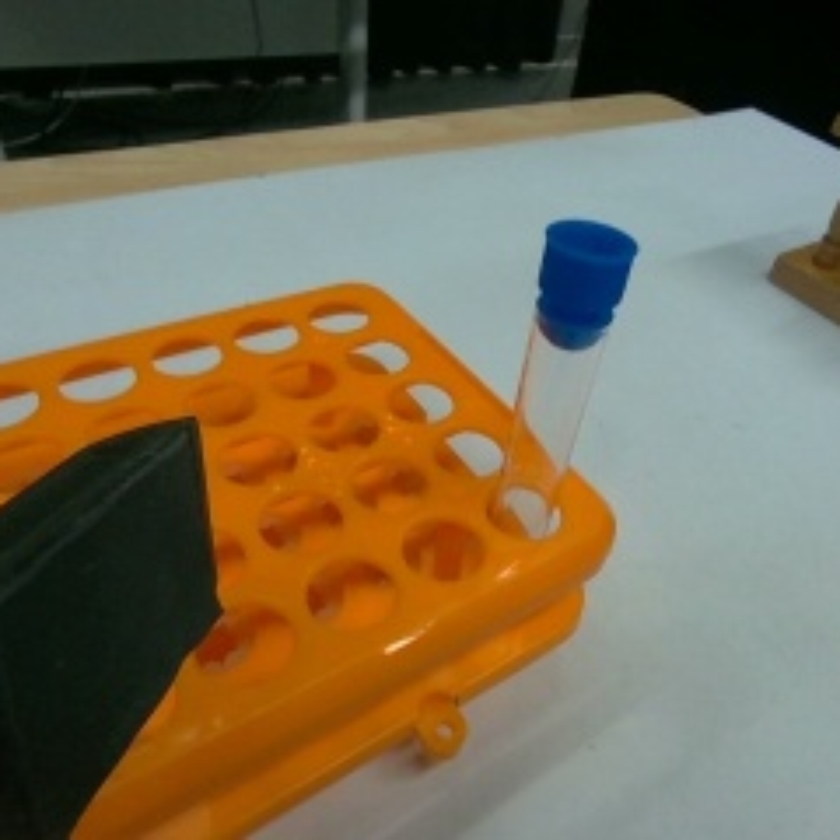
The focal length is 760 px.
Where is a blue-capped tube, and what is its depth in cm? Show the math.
Position in the image: (572, 369)
Edge pixels: (524, 366), (594, 388)
Span in pixels = √((594 - 524)² + (388 - 366)²) = 73 px
Actual span ≈ 1.5 cm
Depth = focal length · actual span / span in pixels = 760 · 1.5 / 73 = 15.6 cm
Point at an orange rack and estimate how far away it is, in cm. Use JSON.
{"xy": [292, 456], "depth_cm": 18.2}
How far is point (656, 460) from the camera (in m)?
0.27
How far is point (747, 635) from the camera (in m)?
0.22
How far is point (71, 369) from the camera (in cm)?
19.2
